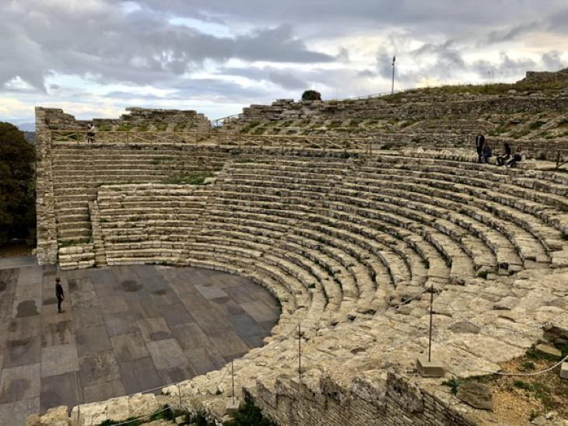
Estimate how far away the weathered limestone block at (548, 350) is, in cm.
527.3
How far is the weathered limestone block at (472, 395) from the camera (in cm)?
425.0
